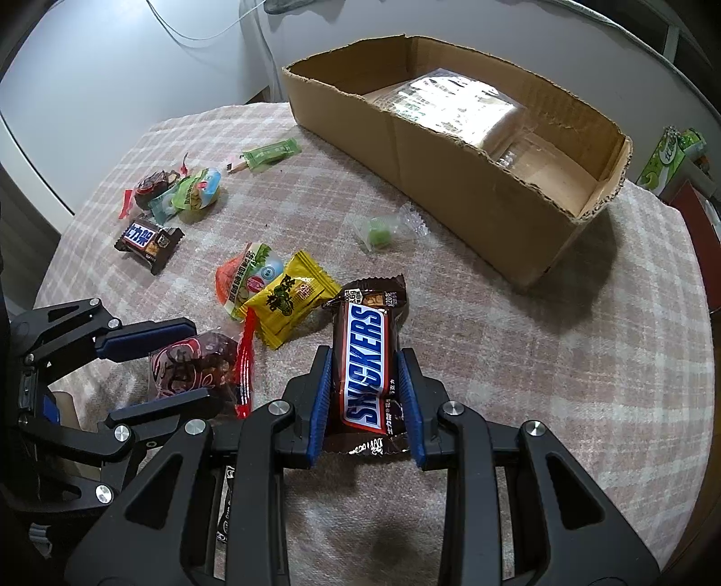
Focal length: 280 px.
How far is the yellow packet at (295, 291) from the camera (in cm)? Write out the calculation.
Real size: about 4.3 cm
Opposite edges: (257, 326), (322, 268)
Size in pixels = sqrt((322 - 257)^2 + (326 - 268)^2) = 87 px
Depth = focal length * real size / size in pixels = 280 * 4.3 / 87 = 13.8 cm
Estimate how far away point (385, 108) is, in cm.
12.1
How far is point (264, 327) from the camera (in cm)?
12.7
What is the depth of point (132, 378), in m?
0.128
